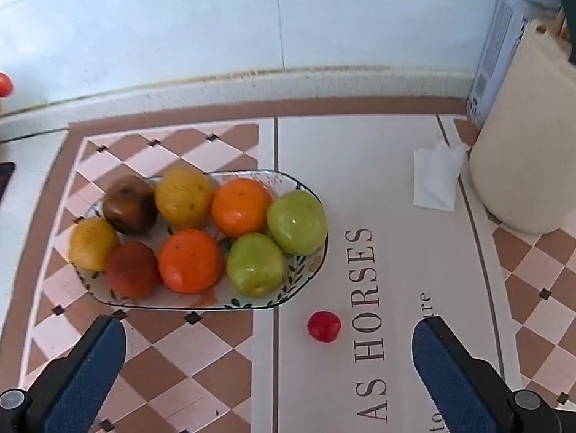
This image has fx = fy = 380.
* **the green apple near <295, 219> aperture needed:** 2.1 inches
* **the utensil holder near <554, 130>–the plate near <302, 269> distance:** 11.1 inches
